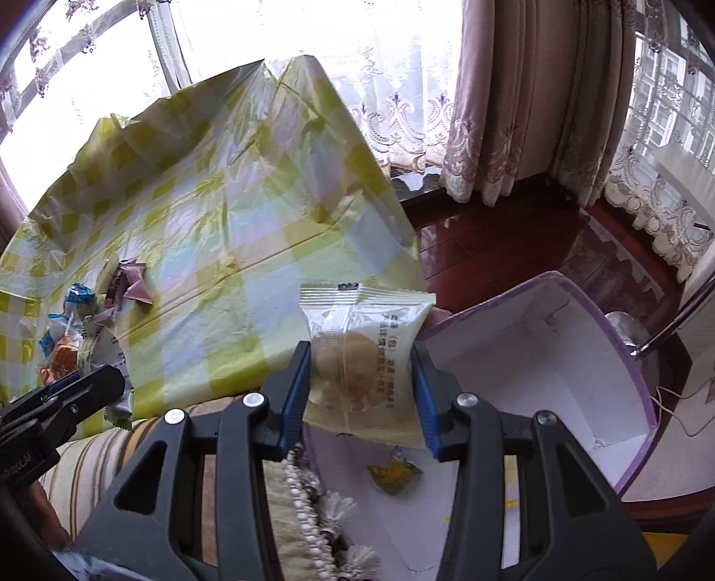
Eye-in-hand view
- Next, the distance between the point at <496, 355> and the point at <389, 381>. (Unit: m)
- Best guess: 0.279 meters.
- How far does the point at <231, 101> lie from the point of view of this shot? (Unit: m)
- Roughly 0.455 meters.
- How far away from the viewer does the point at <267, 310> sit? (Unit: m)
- 0.235 meters.
